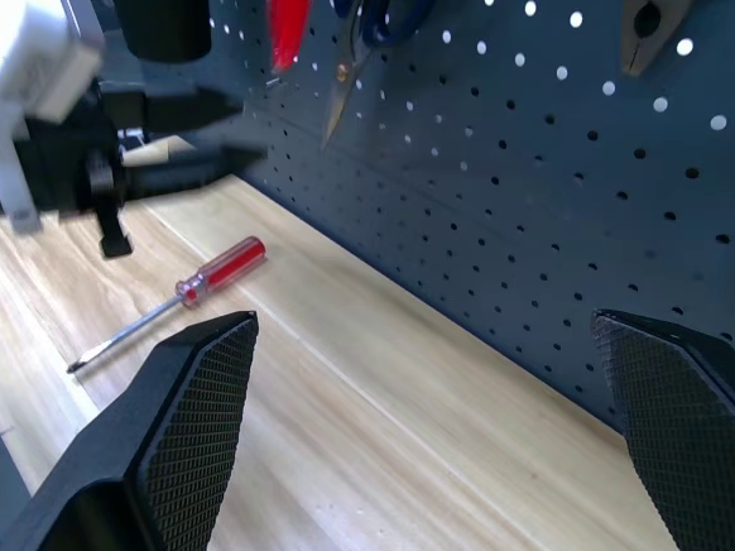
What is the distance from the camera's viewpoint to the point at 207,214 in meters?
0.513

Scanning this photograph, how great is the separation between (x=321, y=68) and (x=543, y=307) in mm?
234

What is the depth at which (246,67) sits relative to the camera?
0.449 meters

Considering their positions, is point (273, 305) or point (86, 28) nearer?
point (86, 28)

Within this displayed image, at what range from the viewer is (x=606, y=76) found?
8.76 inches

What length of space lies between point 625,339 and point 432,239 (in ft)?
0.945

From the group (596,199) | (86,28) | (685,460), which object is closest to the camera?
(685,460)

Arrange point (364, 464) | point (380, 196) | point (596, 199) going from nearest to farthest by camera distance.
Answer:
1. point (596, 199)
2. point (364, 464)
3. point (380, 196)

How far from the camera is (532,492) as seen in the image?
1.006ft

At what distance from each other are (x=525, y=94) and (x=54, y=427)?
36.1 cm

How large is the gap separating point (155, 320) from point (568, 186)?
0.324m

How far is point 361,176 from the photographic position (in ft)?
1.318

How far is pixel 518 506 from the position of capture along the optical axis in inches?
11.83

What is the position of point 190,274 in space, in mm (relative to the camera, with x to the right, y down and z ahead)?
(-158, -1, 446)

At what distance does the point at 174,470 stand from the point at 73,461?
0.040 feet

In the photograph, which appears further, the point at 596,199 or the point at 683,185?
the point at 596,199

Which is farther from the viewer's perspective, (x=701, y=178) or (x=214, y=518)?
(x=701, y=178)

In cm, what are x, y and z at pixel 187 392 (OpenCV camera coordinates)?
(-2.6, 1.7, 7.1)

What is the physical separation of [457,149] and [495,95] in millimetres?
47

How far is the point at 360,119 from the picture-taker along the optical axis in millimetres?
363

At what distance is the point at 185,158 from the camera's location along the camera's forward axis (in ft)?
0.766

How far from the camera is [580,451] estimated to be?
327mm

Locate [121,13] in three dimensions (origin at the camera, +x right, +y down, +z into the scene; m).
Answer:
(-0.170, -0.182, 0.346)
